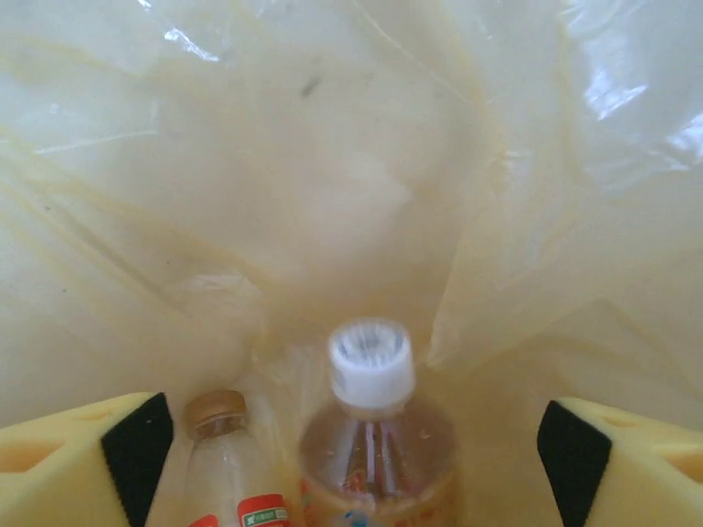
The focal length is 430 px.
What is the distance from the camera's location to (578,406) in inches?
3.35

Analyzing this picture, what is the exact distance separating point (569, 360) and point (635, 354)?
0.04 metres

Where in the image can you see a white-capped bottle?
(371, 434)

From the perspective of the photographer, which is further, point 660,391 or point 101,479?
point 660,391

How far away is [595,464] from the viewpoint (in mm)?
75

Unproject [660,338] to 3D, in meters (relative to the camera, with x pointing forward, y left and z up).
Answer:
(0.247, -0.180, -0.043)

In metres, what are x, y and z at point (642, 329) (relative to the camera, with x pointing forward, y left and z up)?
(0.251, -0.172, -0.039)

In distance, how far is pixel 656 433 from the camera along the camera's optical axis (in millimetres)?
74

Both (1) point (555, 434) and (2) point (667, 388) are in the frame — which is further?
(2) point (667, 388)

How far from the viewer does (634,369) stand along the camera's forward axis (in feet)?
0.88

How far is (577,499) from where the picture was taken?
8.1 centimetres

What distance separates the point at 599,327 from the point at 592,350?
0.059 ft

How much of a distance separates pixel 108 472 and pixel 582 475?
0.08 m

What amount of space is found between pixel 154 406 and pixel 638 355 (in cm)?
27.8

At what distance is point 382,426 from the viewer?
0.580 feet

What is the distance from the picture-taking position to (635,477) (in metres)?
0.07

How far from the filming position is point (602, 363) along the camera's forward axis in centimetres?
27.4

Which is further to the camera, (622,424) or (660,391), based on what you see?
(660,391)
